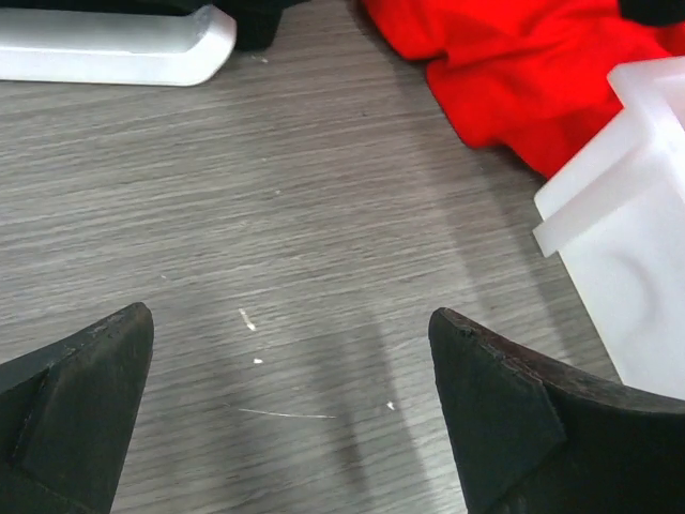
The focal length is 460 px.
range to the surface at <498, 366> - 0.103 metres.
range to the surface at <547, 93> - 0.251 metres.
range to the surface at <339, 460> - 0.173 metres.
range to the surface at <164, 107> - 0.225 metres.
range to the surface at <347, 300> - 0.200 metres.
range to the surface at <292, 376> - 0.183 metres.
